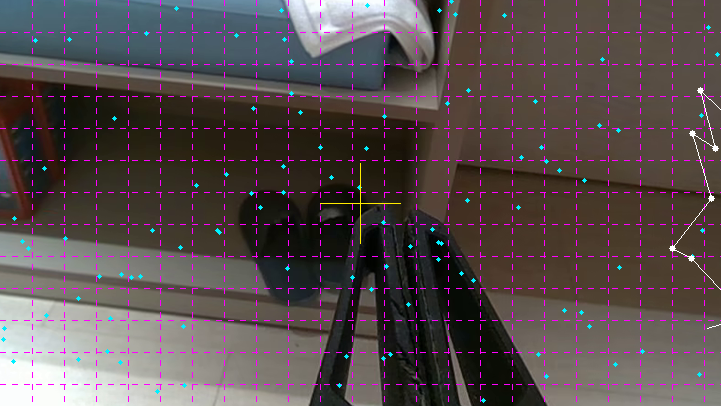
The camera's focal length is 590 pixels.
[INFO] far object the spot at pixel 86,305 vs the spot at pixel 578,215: spot at pixel 578,215
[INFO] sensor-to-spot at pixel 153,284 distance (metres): 0.93
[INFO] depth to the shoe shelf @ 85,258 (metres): 0.96
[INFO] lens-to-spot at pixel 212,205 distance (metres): 1.08
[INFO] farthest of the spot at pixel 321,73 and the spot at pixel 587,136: spot at pixel 587,136
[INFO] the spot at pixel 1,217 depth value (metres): 1.01
